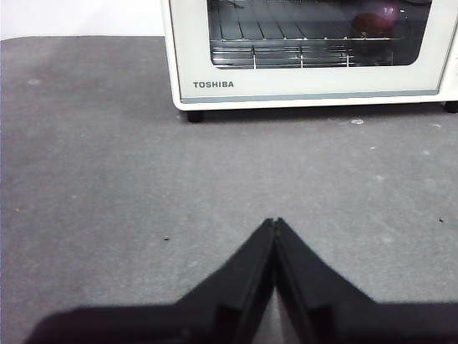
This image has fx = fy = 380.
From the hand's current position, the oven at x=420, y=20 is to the right.
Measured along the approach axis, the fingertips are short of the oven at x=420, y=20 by 31 cm.
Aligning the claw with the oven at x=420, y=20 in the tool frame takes 15 cm to the right and 6 cm up.
